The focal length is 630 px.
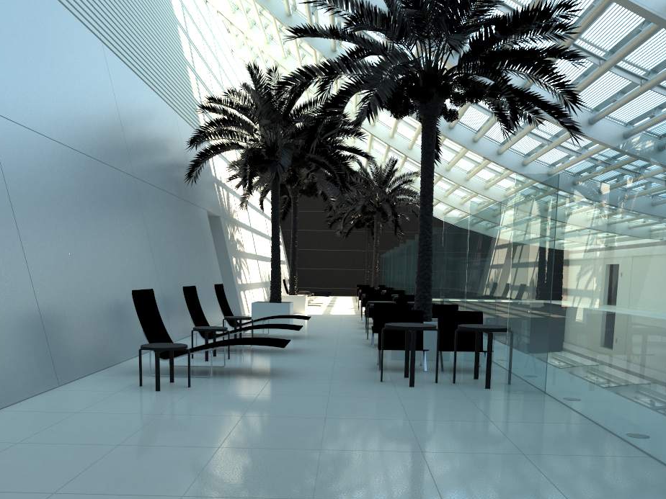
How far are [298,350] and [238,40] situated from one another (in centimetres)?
2751

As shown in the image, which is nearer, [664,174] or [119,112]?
[664,174]

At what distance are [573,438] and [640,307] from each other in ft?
4.16

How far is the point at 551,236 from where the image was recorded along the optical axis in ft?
25.1

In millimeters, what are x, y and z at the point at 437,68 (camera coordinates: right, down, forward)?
(1647, -2803, 10541)

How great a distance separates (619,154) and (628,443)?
8.66ft

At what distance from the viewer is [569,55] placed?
31.7 ft

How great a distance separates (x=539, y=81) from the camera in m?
11.0

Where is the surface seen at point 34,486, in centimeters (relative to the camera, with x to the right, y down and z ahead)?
(-195, 153, 392)

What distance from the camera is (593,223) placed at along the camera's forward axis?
6.49m

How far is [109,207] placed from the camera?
10784mm

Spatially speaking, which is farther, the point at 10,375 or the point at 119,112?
the point at 119,112

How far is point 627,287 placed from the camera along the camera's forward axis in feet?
18.3

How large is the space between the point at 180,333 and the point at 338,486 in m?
9.66

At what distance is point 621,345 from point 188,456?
389 cm

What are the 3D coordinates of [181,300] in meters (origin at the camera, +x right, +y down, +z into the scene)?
(-3.32, 1.12, 13.78)

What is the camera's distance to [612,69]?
13734 millimetres

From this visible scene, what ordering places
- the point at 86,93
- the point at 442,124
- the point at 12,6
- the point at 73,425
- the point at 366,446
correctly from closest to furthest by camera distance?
the point at 366,446, the point at 73,425, the point at 12,6, the point at 86,93, the point at 442,124

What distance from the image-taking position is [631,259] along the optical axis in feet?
18.2

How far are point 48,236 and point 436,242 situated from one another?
10.1 metres

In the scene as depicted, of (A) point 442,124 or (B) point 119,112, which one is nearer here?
(B) point 119,112

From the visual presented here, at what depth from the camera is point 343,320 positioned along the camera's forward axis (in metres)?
19.3

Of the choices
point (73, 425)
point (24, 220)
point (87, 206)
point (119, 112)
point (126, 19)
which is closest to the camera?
point (73, 425)
